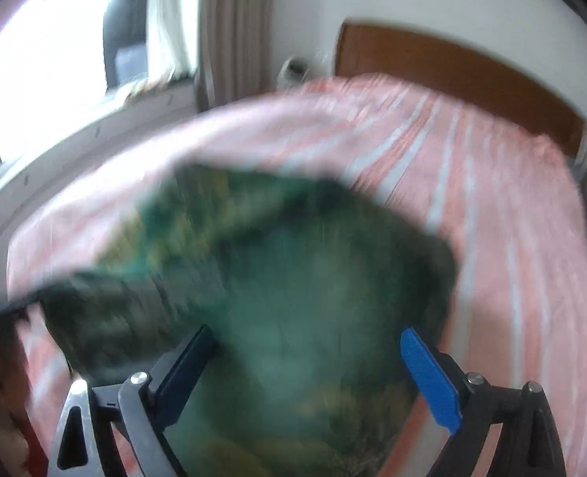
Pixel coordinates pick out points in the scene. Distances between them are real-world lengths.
From the spot at x=477, y=316 to the spot at x=437, y=435 it is seventeen centimetres.
The distance from the camera to the spot at x=260, y=115 is seventy-four centimetres.
The distance of the spot at x=405, y=211 from the spot at x=509, y=246 is about twenty-six centimetres.
The segment joining the spot at x=169, y=117 and the spot at x=260, y=115 has a length of one hundred twenty-seven centimetres.
